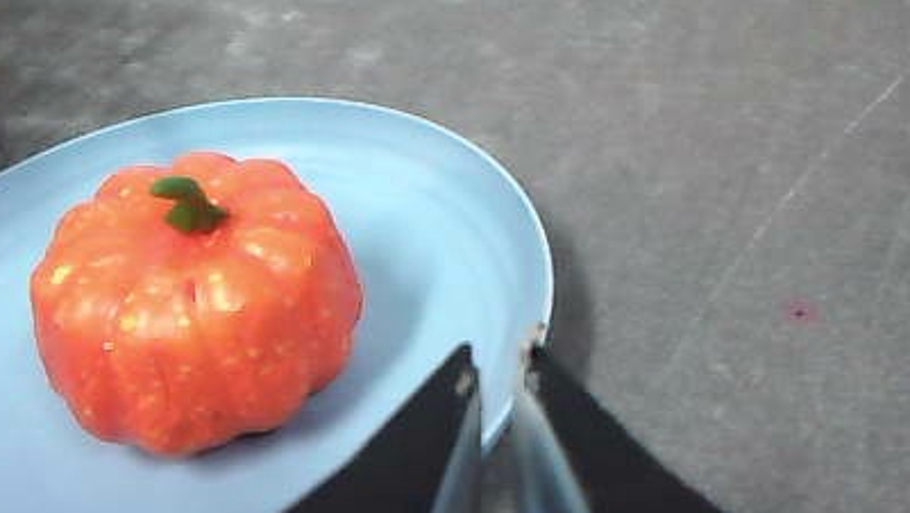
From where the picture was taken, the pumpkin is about 235 mm away.
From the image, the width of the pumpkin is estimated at 77 mm.
